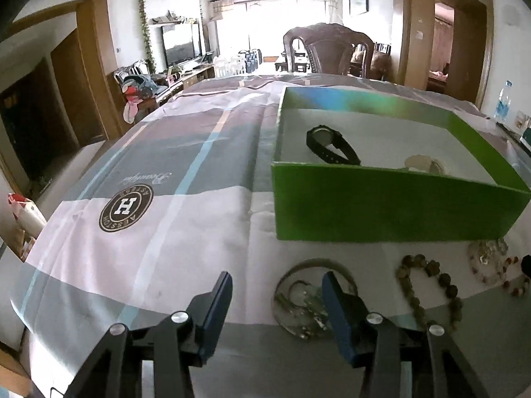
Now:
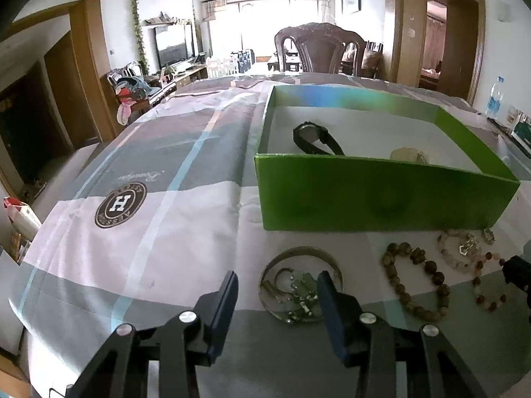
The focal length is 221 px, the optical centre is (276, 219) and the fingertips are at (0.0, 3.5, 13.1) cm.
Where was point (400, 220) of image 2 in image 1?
[415, 232]
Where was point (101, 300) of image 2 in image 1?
[106, 308]
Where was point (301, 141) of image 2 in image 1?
[315, 145]
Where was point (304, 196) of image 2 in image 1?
[320, 205]
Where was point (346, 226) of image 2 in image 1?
[362, 238]
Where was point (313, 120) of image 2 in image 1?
[326, 123]
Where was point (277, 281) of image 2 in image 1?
[290, 294]
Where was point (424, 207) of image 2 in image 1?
[438, 218]
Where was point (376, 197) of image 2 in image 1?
[391, 208]
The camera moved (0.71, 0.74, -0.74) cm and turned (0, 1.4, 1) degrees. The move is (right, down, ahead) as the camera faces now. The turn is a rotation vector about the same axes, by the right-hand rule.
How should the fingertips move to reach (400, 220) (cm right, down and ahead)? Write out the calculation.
In image 1: (415, 232)
Lens distortion: too large to triangulate
Estimated depth ≈ 17.0 cm
Right of the camera ≈ 10.7 cm
Down from the camera ≈ 0.1 cm
From the fingertips = (right, down, depth) - fingertips = (10.7, 0.1, 17.0) - (0.0, 3.5, 13.1) = (10.7, -3.4, 3.9) cm
Between the fingers? no
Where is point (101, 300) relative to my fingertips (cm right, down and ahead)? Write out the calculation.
In image 1: (106, 308)
Lens distortion: too large to triangulate
Estimated depth ≈ 13.9 cm
Right of the camera ≈ -15.4 cm
Down from the camera ≈ 7.1 cm
From the fingertips = (right, down, depth) - fingertips = (-15.4, 7.1, 13.9) - (0.0, 3.5, 13.1) = (-15.4, 3.6, 0.8) cm
Between the fingers? no
